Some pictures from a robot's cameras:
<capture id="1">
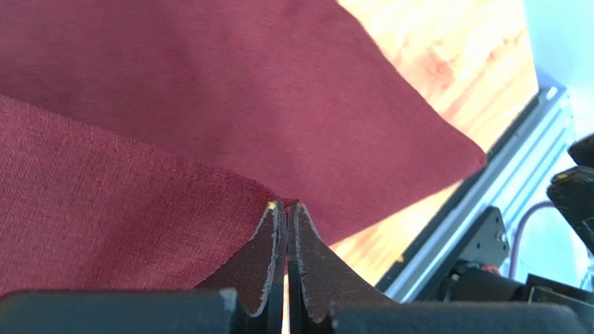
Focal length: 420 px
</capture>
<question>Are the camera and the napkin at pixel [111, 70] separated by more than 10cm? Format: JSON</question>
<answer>{"answer": true}</answer>
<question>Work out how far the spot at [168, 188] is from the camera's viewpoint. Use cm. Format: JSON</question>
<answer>{"answer_cm": 19.0}</answer>
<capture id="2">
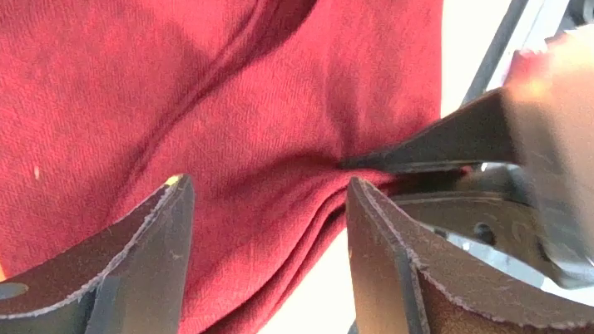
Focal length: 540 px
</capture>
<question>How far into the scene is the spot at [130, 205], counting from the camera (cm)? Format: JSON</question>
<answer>{"answer_cm": 19.2}</answer>
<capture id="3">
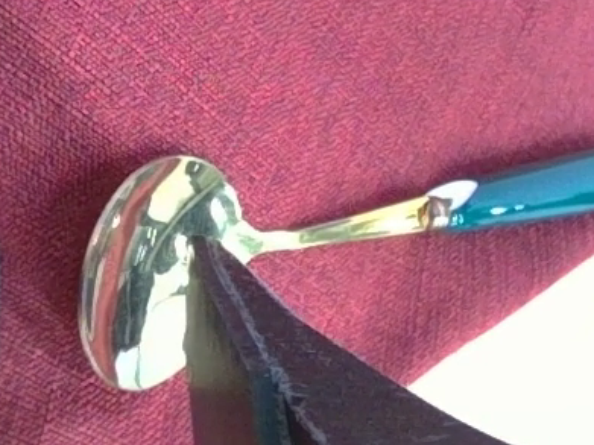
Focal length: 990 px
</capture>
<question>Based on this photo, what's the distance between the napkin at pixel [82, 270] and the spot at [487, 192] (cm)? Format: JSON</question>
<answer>{"answer_cm": 10.9}</answer>
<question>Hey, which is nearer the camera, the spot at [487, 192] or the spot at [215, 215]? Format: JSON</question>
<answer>{"answer": "spot at [215, 215]"}</answer>
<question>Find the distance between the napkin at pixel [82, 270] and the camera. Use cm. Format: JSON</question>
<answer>{"answer_cm": 16.2}</answer>
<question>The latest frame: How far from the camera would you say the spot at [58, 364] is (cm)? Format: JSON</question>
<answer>{"answer_cm": 16.5}</answer>
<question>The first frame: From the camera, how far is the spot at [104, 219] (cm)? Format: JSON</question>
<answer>{"answer_cm": 18.7}</answer>
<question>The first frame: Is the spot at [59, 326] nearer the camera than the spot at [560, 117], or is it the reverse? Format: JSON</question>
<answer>{"answer": "spot at [59, 326]"}</answer>
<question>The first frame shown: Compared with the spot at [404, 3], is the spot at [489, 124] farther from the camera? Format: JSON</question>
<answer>{"answer": true}</answer>
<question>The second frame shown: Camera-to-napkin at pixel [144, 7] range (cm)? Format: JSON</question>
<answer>{"answer_cm": 18.3}</answer>
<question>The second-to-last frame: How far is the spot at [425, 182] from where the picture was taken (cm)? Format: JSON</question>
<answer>{"answer_cm": 21.8}</answer>
